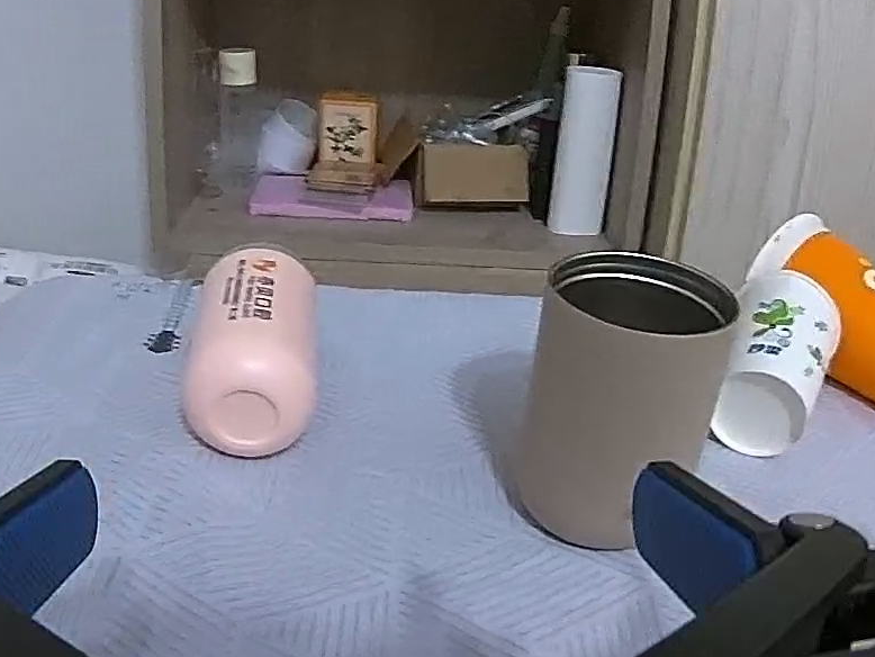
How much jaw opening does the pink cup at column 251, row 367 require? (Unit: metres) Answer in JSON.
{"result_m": 0.058}
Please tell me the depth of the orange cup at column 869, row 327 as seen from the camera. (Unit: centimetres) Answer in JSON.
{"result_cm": 40.3}
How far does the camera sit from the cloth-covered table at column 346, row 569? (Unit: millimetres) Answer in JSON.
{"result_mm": 304}
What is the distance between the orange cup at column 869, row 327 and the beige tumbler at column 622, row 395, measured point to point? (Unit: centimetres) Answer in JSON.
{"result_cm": 22.5}
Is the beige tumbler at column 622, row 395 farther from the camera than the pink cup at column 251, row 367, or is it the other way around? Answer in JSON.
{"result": "pink cup"}
